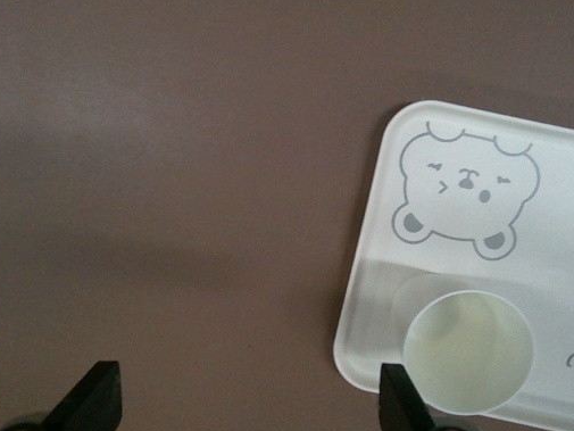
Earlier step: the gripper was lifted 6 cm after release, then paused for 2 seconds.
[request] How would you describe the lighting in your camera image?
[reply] Dim, with soft shadows
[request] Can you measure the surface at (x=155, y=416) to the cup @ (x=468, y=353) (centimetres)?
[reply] 25.6 cm
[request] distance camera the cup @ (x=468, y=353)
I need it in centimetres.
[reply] 34.0 cm
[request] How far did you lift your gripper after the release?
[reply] I lifted my gripper 6 cm after the release.
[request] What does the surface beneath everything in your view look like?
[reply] It is a plain, smooth brown surface.
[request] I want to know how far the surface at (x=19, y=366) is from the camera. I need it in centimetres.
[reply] 35.5 cm
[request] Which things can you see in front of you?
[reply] I can see a white cup on a white tray with a cartoon bear drawing, along with the dark tips of my gripper.
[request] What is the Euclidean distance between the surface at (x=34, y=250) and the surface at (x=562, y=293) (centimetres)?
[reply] 41.1 cm
